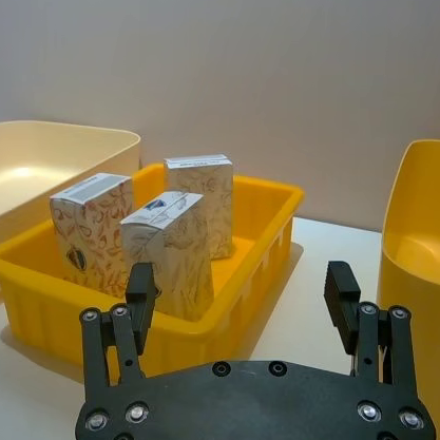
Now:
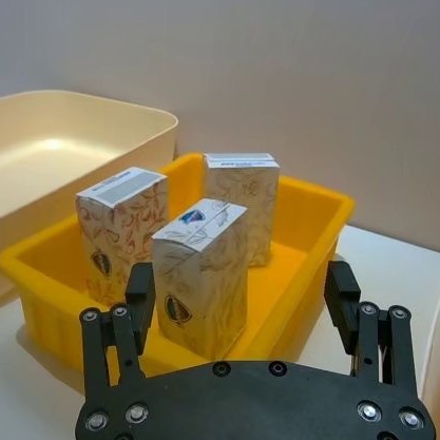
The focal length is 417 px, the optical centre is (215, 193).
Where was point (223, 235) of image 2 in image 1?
[183, 217]
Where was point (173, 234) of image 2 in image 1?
[139, 218]
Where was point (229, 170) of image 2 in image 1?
[187, 169]
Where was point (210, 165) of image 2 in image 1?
[170, 166]
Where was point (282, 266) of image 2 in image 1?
[245, 256]
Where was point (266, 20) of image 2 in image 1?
[212, 40]
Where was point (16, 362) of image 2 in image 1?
[2, 357]
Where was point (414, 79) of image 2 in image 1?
[344, 81]
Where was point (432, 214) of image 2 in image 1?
[375, 200]
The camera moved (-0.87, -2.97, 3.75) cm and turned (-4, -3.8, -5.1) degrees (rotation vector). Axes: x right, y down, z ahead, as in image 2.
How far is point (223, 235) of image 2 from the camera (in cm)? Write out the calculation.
Same point in image 1: (183, 217)
Lens distortion: small
With the camera's turn undone = (183, 217) rotated by (4, 3.8, 5.1) degrees = (210, 186)
Disparity in y = 186 - 235 = -49 px
Pixels from centre = 186 - 193 = -7 px
Depth = (focal length * move down - pixels from centre * move ahead) / disparity = (417 * (-2.97) - (-7) * 3.75) / (-49) = (-1238.49 - (-26.25)) / (-49) = -1212.24 / (-49) = 24.7 cm
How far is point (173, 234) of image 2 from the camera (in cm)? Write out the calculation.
Same point in image 1: (139, 218)
Lens distortion: small
With the camera's turn undone = (139, 218) rotated by (4, 3.8, 5.1) degrees = (167, 183)
Disparity in y = 183 - 234 = -51 px
Pixels from centre = 183 - 193 = -10 px
Depth = (focal length * move down - pixels from centre * move ahead) / disparity = (417 * (-2.97) - (-10) * 3.75) / (-51) = (-1238.49 - (-37.5)) / (-51) = -1200.99 / (-51) = 23.5 cm
